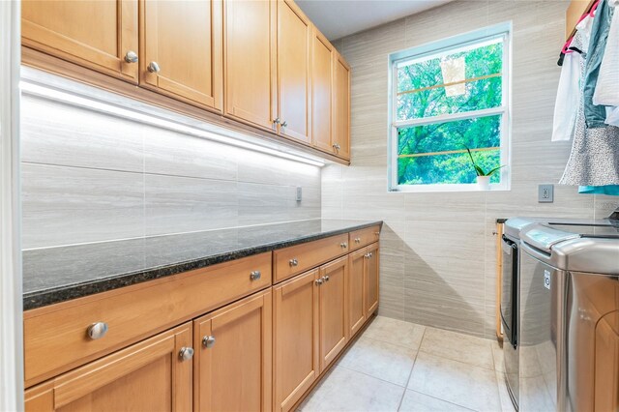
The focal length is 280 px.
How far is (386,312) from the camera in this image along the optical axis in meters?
2.48

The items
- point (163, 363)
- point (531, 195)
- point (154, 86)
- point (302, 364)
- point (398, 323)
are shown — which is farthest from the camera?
point (398, 323)

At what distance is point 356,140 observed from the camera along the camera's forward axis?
258 centimetres

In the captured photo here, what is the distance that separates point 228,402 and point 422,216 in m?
1.89

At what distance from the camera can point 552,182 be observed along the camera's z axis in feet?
6.22

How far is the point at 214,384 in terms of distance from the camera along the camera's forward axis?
903 mm

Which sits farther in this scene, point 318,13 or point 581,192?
point 318,13

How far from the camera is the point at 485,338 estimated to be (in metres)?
2.12

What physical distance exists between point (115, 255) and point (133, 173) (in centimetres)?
54

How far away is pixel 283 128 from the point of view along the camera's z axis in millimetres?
1698

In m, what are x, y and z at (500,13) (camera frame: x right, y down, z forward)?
(1.38, -1.39, 2.05)

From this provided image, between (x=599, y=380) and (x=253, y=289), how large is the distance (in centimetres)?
110

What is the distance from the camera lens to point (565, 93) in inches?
65.5

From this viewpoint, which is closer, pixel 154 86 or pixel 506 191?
pixel 154 86

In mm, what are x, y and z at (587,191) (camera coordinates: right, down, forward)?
(1544, -83, 1580)

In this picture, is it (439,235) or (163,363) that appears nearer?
(163,363)

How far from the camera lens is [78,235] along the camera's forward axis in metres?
1.09

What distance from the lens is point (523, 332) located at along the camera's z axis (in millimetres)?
1255

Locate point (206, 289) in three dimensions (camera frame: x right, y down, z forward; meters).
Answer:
(-0.31, 0.26, 0.87)

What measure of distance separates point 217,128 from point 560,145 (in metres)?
2.15

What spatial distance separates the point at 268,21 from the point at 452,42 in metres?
1.56

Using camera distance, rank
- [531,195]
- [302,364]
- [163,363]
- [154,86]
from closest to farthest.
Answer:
[163,363]
[154,86]
[302,364]
[531,195]

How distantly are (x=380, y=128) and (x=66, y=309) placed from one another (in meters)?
2.37
